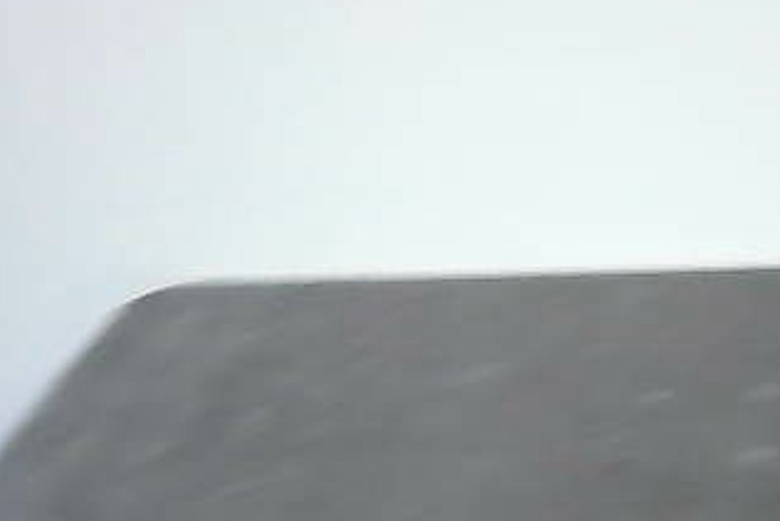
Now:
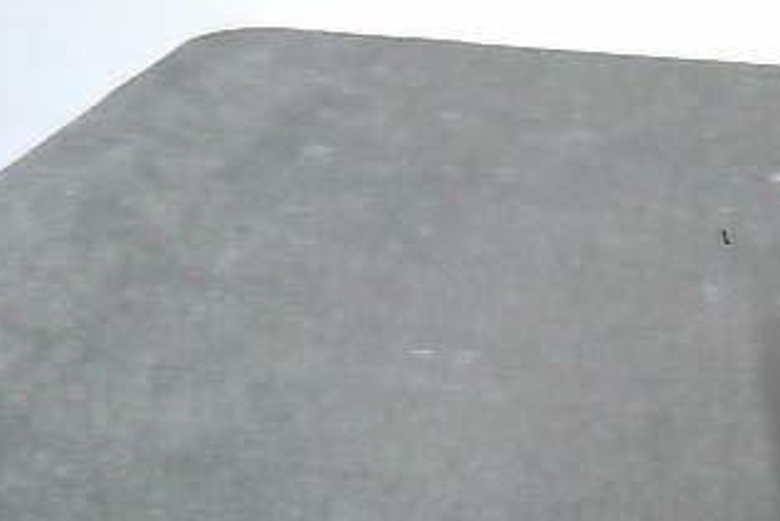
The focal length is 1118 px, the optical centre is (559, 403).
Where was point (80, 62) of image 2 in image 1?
[27, 331]
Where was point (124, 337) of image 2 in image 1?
out of view
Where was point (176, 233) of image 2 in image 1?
out of view
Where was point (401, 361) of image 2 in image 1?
out of view
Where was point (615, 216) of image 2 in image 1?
[518, 457]
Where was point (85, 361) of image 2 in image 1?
out of view
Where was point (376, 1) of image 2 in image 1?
[293, 253]
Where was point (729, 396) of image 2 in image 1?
out of view
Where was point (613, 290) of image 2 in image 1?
out of view
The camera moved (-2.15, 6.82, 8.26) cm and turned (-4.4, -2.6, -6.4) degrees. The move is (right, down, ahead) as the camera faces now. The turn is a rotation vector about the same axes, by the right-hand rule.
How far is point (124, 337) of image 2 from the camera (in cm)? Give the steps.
In image 1: out of view, so can't triangulate
Depth ≈ 40.6 cm
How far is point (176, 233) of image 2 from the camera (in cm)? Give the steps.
In image 1: out of view, so can't triangulate
Depth ≈ 47.8 cm
